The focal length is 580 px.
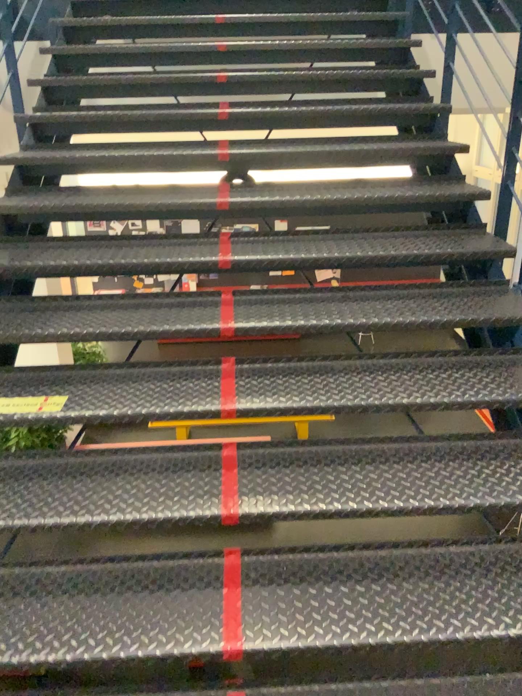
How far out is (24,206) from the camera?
248 centimetres

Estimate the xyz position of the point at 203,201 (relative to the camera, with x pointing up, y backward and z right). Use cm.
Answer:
(62, -258, -25)

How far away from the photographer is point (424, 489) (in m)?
1.71

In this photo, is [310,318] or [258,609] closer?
[258,609]

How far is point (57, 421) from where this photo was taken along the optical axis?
1.86m

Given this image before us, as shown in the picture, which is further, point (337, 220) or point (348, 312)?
point (337, 220)

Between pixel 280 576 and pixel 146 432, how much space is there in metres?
0.61

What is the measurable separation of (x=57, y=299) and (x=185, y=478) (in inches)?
36.8

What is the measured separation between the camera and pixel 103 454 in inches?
74.1

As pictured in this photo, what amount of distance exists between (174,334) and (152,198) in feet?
2.49

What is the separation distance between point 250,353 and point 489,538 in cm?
99

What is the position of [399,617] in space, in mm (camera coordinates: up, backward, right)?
(-706, -1478, 357)

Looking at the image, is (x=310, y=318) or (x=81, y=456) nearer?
(x=81, y=456)

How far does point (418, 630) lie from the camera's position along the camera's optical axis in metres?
1.43

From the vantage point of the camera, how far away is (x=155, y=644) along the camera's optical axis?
1.44 meters

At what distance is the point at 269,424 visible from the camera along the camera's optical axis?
73.7 inches

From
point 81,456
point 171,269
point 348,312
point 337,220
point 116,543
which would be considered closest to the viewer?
point 116,543

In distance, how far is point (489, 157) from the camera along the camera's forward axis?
2.59 metres

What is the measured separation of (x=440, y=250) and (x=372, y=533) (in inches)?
48.4

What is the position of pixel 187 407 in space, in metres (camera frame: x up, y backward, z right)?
(-0.22, -1.85, -0.23)

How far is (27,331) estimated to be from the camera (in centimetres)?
220

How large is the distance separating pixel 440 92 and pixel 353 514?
2419 mm

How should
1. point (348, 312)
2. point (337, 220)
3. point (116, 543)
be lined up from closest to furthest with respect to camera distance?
point (116, 543), point (348, 312), point (337, 220)
